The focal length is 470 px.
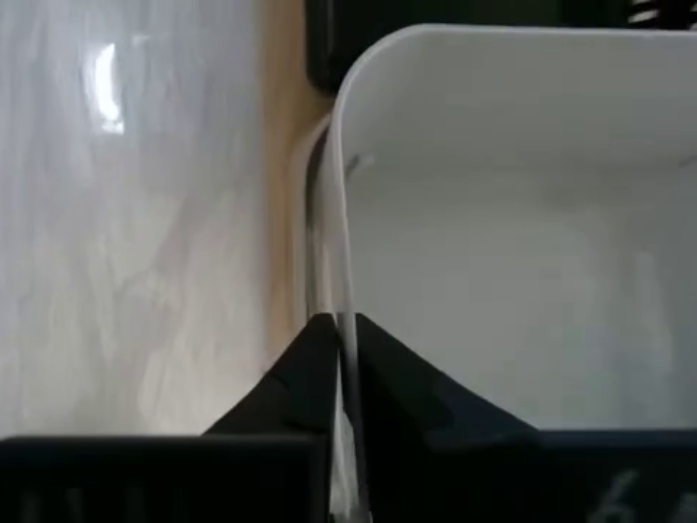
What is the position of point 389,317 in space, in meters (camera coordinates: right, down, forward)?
(0.018, 0.024, 0.212)

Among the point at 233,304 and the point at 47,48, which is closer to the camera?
the point at 47,48

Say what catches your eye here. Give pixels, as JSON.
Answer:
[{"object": "white basket", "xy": [539, 218]}]

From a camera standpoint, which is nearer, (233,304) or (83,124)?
(83,124)

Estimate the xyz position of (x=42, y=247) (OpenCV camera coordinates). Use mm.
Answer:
(-167, -8, 245)

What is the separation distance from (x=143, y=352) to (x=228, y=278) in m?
0.070

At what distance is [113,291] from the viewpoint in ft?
0.859

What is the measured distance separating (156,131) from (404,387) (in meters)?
0.215

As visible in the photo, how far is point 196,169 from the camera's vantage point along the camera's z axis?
0.251 m

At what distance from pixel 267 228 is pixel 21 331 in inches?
6.05

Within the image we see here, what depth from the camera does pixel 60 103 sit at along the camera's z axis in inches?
8.76

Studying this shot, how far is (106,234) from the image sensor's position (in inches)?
9.88

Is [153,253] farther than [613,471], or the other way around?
[153,253]

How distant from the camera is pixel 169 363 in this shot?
0.284 m

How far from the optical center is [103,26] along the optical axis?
0.689 ft

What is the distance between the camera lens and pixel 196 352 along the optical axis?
0.939ft

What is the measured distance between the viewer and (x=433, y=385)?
0.243 ft

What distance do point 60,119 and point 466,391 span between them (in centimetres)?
24.1
